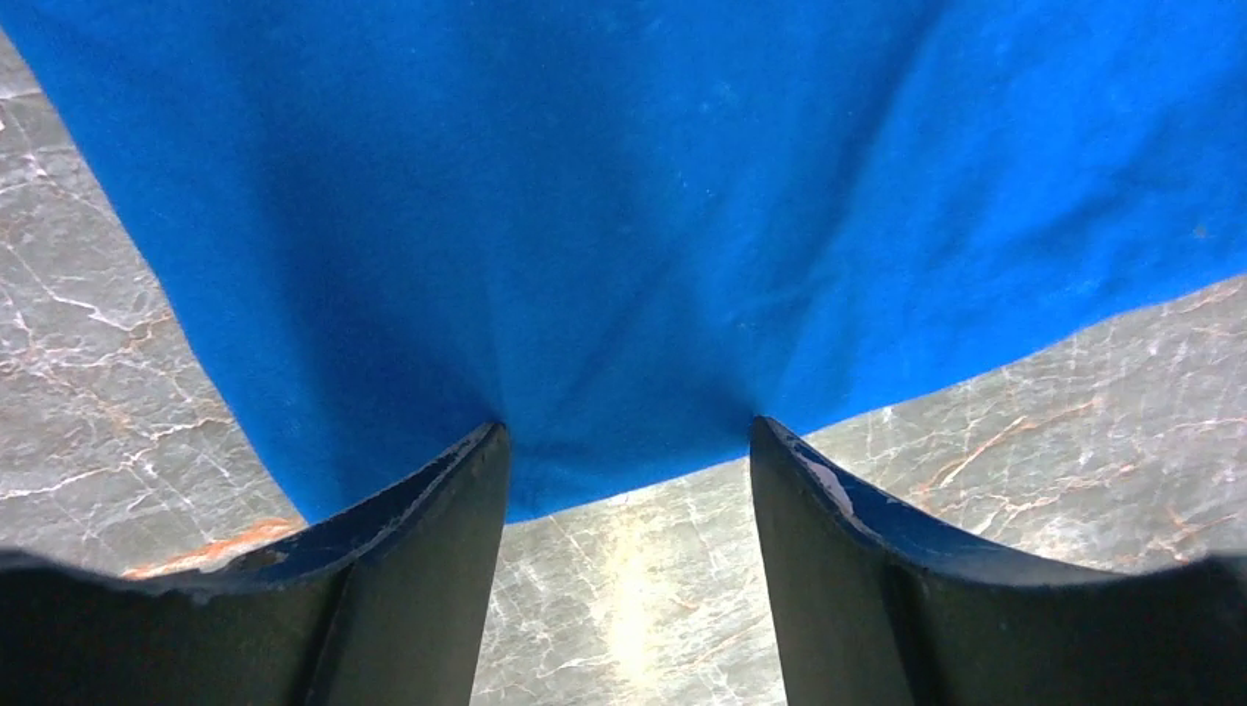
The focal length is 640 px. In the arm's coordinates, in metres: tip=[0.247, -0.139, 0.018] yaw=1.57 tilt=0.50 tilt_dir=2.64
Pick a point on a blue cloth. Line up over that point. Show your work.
Blue cloth: pixel (621, 224)
Where the gripper would land: (620, 423)
Error right in the picture ~ 0.000 m
Error up in the picture ~ 0.049 m
Picture right, in the arm's axes = (cos(yaw), sin(yaw)) = (cos(1.57), sin(1.57)) = (0.001, 1.000)
Picture up, in the arm's axes = (-sin(yaw), cos(yaw)) = (-1.000, 0.001)
Move = error right * picture right + error up * picture up = 0.000 * (0.001, 1.000) + 0.049 * (-1.000, 0.001) = (-0.049, 0.000) m
Target = tip + move = (0.247, -0.139) + (-0.049, 0.000) = (0.198, -0.139) m
Distance to move = sqrt((-0.049)**2 + 0.000**2) = 0.049 m
Lined up before the move (within 0.02 m)? 0.049 >= 0.02, so no
